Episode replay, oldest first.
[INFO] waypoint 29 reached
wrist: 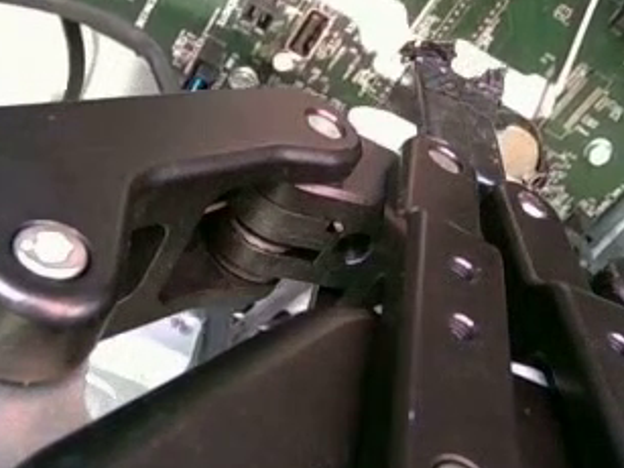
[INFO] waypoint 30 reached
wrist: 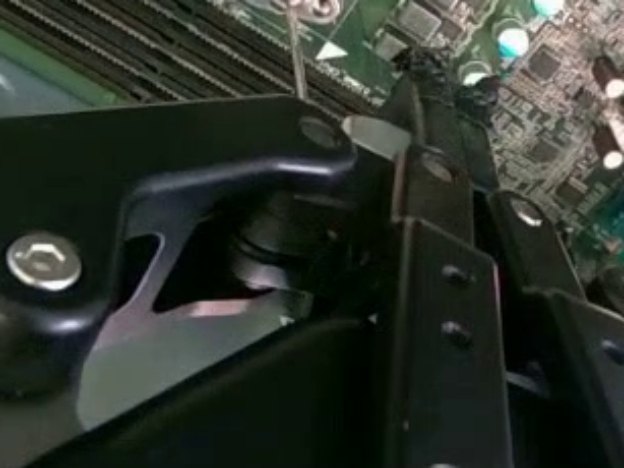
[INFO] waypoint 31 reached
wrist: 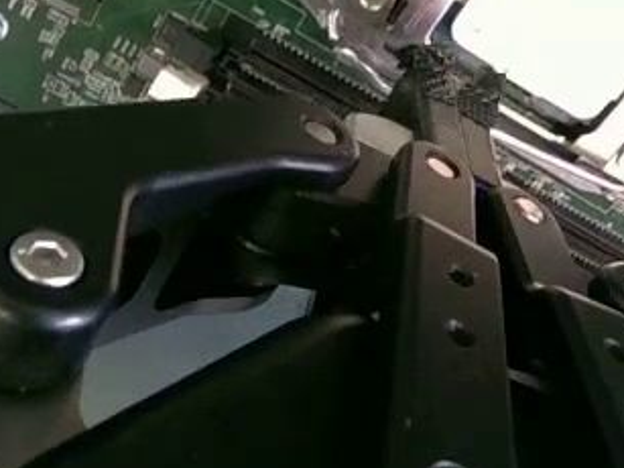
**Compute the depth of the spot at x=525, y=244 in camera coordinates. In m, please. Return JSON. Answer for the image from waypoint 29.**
{"value_m": 0.114}

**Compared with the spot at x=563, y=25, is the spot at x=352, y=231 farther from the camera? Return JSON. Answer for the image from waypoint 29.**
{"value": false}

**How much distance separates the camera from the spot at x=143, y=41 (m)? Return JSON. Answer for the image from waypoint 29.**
{"value_m": 0.199}

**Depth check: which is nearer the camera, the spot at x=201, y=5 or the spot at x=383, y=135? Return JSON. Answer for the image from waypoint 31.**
{"value": "spot at x=383, y=135"}

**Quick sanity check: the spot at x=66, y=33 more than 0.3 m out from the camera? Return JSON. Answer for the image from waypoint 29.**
{"value": false}

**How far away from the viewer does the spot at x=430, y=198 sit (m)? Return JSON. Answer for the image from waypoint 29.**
{"value_m": 0.109}

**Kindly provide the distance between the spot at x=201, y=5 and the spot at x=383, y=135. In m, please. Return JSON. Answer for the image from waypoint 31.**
{"value_m": 0.058}

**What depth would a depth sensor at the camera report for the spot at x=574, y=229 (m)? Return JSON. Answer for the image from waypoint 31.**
{"value_m": 0.187}

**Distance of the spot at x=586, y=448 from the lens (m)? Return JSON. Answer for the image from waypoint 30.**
{"value_m": 0.080}

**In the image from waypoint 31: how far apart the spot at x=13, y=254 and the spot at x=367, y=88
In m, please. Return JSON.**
{"value_m": 0.112}

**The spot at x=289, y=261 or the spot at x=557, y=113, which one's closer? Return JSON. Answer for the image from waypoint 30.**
{"value": "spot at x=289, y=261"}

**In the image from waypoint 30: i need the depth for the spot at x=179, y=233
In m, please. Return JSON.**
{"value_m": 0.099}

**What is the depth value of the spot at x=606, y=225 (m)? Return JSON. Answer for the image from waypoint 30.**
{"value_m": 0.235}

